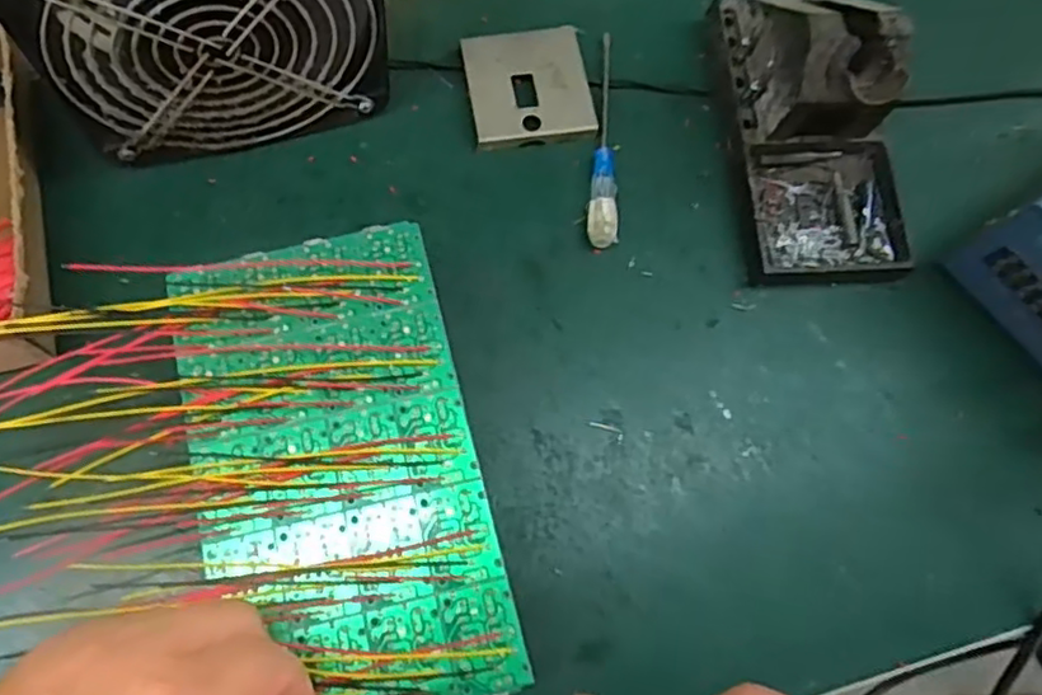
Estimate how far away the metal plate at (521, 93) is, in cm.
40.2
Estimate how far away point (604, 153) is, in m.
0.386
